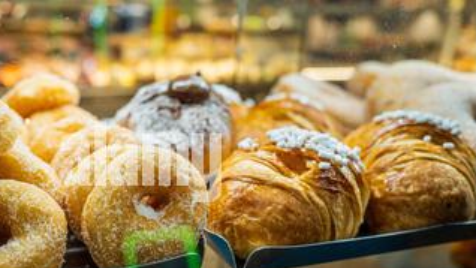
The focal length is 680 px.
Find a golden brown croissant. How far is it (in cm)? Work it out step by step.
Pixel: (288, 192)
Edges: (210, 210), (361, 175)
Size in pixels = √((361 − 210)² + (210 − 175)²) = 155 px
Real size ≈ 10.2 cm
Distance from the camera = focal length × real size / size in pixels = 680 × 10.2 / 155 = 44.7 cm
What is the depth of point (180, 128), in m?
0.518
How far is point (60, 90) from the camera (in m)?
0.546
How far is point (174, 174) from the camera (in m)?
0.415
